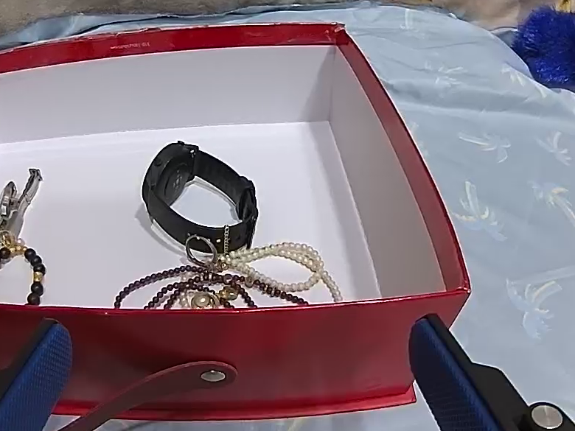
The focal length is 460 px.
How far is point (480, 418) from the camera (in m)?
0.068
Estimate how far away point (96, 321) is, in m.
0.148
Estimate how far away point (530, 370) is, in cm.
20.9
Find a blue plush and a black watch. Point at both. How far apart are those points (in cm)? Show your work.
Blue plush: pixel (565, 51), depth ~ 38.8 cm
Black watch: pixel (180, 163), depth ~ 29.6 cm
Gap in the image plane ~ 41.7 cm
Depth gap = 38.8 - 29.6 = 9.2 cm
Distance = sqrt(gap in the image plane**2 + depth gap**2) = sqrt(41.7**2 + 9.2**2) = 42.7 cm
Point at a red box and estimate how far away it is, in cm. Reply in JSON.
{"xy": [286, 104], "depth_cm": 36.8}
